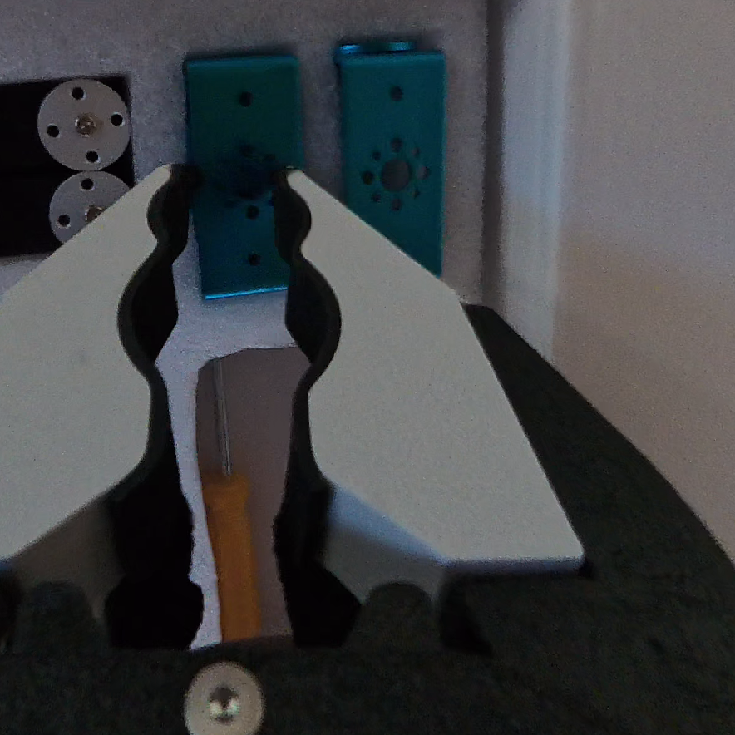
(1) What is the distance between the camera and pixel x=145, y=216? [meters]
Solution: I'd say 0.107 meters.
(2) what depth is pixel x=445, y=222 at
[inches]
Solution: The depth is 6.7 inches.
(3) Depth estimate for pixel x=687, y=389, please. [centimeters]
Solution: Pixel x=687, y=389 sits about 19.4 centimeters away.
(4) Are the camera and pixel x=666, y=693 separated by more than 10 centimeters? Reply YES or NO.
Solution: NO.
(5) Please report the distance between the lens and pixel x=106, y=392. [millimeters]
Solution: It's roughly 78 millimeters from the lens.
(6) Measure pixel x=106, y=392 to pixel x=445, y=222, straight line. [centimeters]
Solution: About 11.3 centimeters apart.
